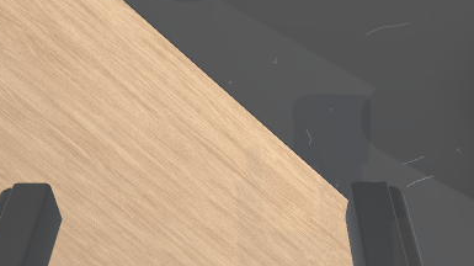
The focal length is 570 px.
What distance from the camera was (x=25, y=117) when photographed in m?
1.47

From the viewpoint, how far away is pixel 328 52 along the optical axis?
38.2 cm

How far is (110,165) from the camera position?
1.49 meters

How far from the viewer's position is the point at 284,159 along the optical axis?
1.38m

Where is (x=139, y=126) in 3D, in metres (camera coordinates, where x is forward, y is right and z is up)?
(1.414, -0.239, 0.016)

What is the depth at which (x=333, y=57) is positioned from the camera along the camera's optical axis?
383 mm

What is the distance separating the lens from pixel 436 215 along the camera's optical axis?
1.389 feet

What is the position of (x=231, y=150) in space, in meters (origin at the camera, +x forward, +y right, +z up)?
(1.394, -0.014, -0.044)

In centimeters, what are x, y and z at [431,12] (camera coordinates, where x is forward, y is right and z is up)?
(35.7, 12.2, 7.5)

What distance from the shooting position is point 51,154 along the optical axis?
1.51 metres

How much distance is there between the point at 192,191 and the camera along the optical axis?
1.47 m

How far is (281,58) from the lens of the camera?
1.283 feet
